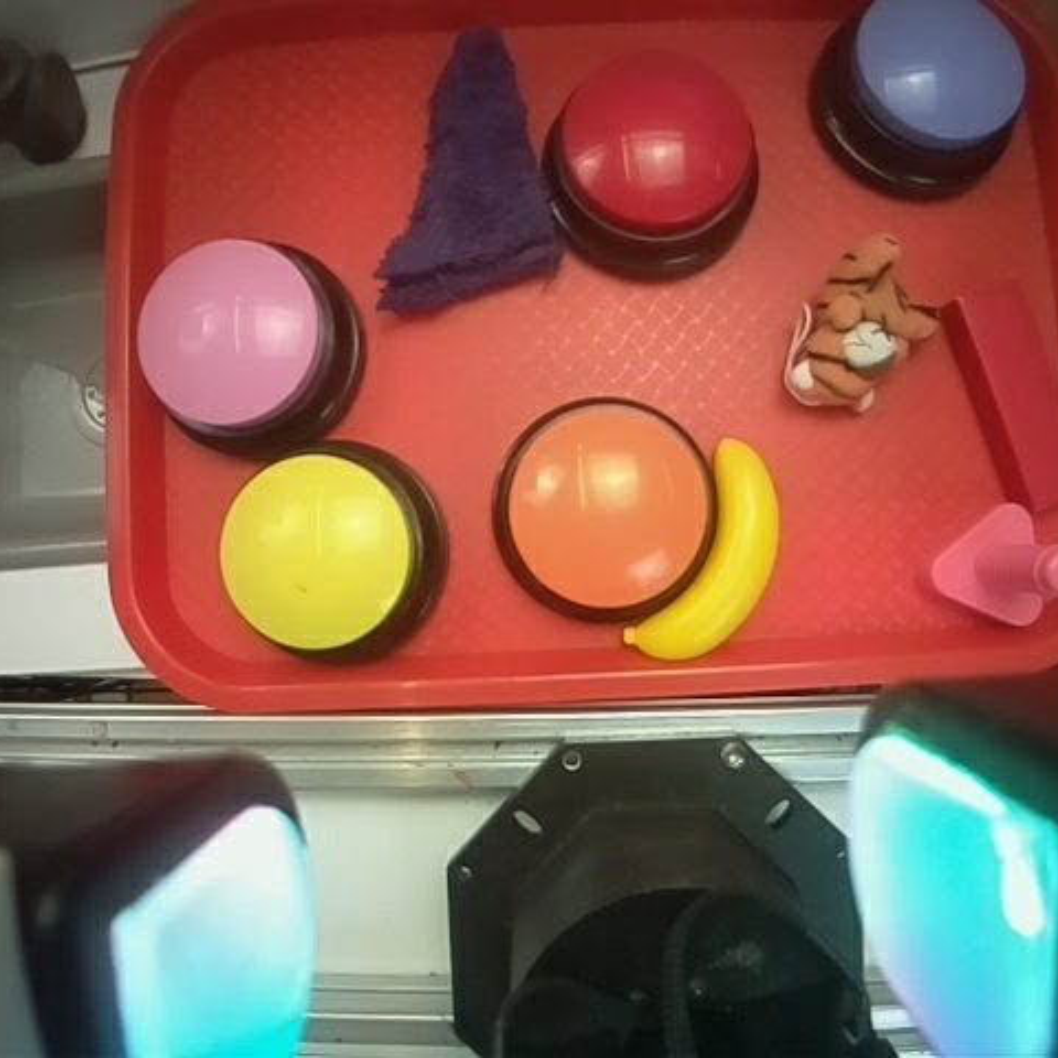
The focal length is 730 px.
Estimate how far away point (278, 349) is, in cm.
26.7
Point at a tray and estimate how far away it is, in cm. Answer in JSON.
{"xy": [164, 640], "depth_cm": 28.6}
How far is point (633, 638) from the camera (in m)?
0.289
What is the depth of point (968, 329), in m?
0.287
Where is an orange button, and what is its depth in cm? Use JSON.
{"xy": [605, 503], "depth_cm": 26.3}
